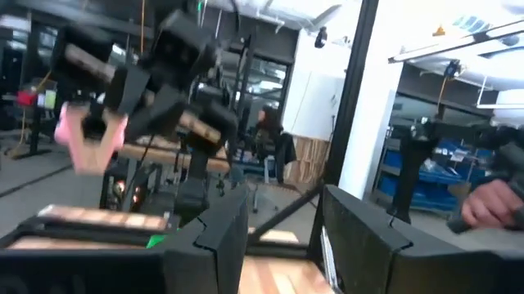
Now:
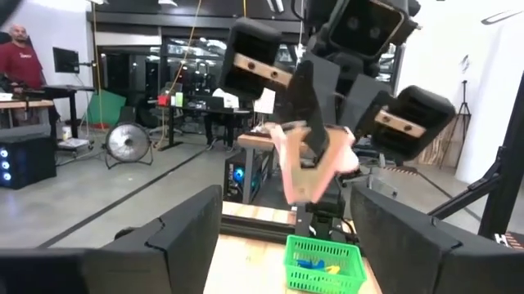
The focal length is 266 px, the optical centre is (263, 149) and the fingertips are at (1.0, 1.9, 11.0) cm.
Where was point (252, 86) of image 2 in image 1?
[88, 80]
